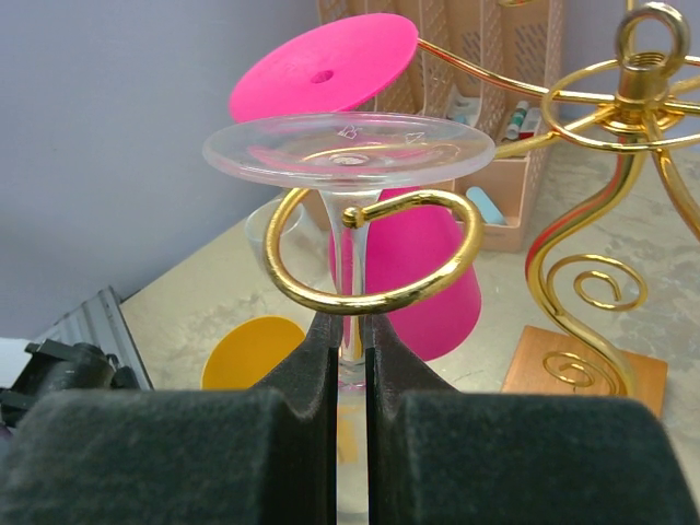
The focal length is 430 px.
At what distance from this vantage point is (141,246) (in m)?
0.70

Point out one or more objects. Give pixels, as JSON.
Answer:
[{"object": "clear wine glass", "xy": [350, 264]}]

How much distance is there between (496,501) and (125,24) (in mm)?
702

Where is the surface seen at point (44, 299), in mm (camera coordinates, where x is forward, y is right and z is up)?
(653, -482, -47)

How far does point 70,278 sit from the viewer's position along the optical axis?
66.1 cm

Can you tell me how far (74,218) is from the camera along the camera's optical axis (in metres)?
0.63

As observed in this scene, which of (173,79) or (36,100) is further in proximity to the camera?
(173,79)

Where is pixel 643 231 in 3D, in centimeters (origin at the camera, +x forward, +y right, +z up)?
(48.3, 32.5, 4.2)

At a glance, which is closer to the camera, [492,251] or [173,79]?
[492,251]

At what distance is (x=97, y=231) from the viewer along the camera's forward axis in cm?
65.3

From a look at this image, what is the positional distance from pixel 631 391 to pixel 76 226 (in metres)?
0.71

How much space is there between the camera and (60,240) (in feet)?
2.06

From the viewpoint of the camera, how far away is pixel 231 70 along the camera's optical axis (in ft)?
2.16

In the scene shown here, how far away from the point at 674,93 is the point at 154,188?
68.6 cm

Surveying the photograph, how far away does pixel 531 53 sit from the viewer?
24.49 inches

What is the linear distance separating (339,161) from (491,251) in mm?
449

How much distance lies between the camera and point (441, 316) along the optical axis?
0.760ft
